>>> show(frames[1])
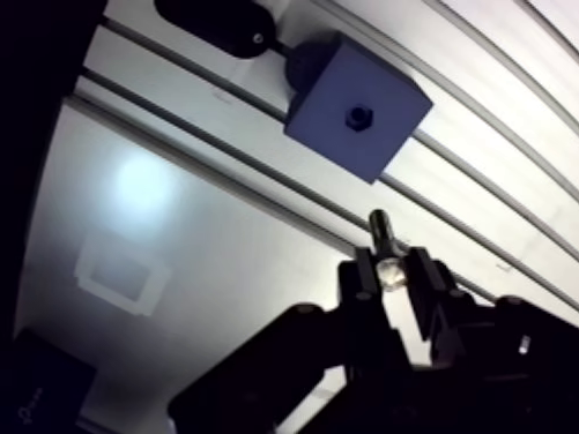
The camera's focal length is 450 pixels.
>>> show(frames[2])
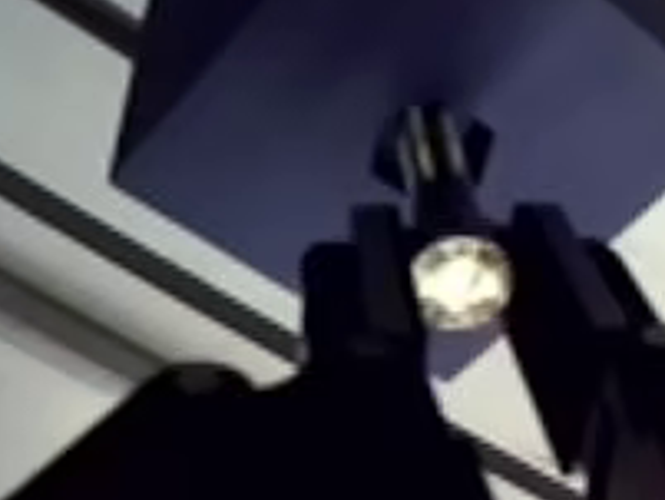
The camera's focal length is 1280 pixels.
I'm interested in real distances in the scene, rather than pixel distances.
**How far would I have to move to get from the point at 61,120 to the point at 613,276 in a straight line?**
I get 15.5 cm.

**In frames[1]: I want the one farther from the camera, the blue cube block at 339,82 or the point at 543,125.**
The farther one is the point at 543,125.

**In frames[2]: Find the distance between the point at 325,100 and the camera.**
19.6 cm or so.

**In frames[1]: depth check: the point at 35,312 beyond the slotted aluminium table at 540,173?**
yep

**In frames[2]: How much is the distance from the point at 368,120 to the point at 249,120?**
Looks like 1.9 cm.

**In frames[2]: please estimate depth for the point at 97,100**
Looks like 27.6 cm.

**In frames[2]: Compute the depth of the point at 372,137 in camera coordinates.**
About 20.0 cm from the camera.

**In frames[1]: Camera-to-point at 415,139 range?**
It's roughly 37.1 cm from the lens.

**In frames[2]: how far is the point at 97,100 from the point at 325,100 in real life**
Roughly 9.6 cm.

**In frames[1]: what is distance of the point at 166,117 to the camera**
Depth: 37.4 cm.

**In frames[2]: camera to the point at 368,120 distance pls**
Looks like 19.8 cm.

